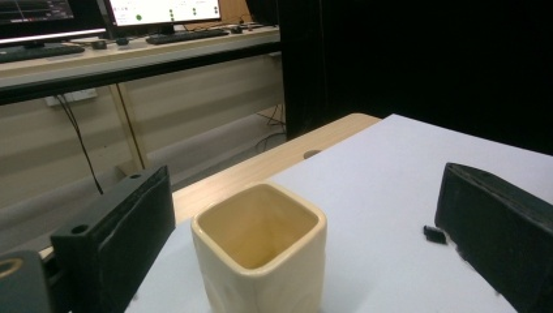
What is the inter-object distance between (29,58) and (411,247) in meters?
1.500

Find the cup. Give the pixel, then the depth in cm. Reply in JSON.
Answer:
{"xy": [261, 251], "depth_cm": 28.0}

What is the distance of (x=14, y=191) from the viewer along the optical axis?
1.096 metres

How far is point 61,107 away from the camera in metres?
1.112

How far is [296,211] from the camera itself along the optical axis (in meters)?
0.234

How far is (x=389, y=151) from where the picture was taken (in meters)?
0.512

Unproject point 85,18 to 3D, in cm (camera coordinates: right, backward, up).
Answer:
(-91.4, -133.9, 65.7)

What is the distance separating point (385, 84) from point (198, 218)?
1229 mm

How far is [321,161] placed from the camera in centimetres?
49.5

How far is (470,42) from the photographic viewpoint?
928 millimetres

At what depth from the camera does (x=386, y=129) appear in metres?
0.595

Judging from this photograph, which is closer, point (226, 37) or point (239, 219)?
point (239, 219)

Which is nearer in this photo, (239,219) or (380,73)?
(239,219)

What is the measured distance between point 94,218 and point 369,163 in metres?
0.463

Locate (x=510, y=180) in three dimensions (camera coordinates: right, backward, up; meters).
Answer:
(0.351, -0.422, -0.036)

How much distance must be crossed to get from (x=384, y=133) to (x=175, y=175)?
141.0 cm

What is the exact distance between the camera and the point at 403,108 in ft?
4.021

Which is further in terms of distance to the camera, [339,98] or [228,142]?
[228,142]
